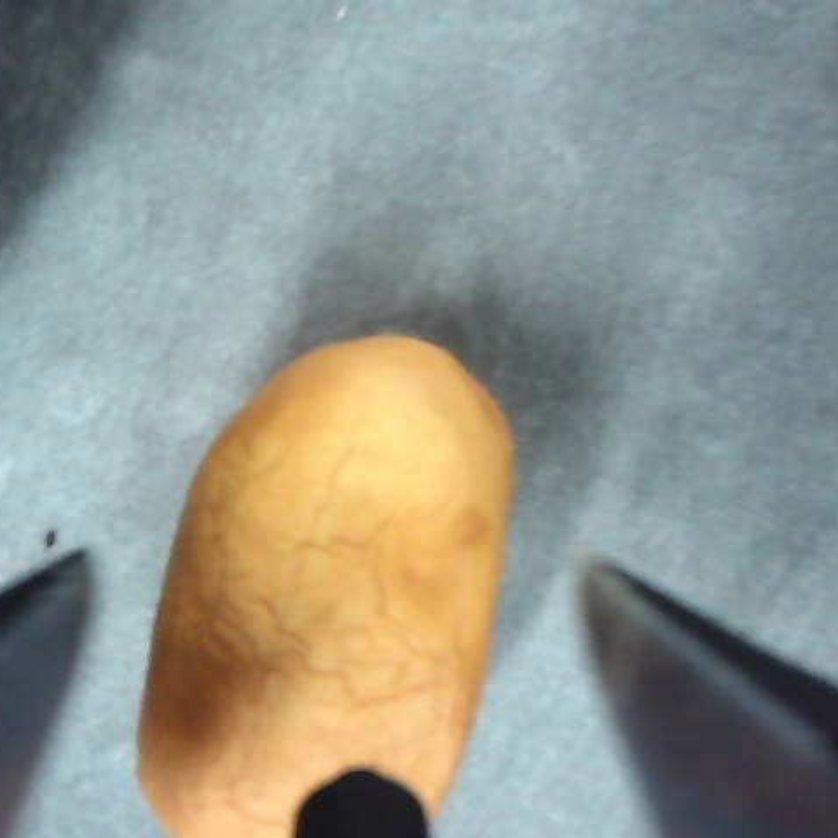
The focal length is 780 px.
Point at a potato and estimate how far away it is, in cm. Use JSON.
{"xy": [329, 594], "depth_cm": 11.1}
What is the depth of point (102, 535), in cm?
17.2
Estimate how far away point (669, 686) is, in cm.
10.5
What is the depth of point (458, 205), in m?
0.160
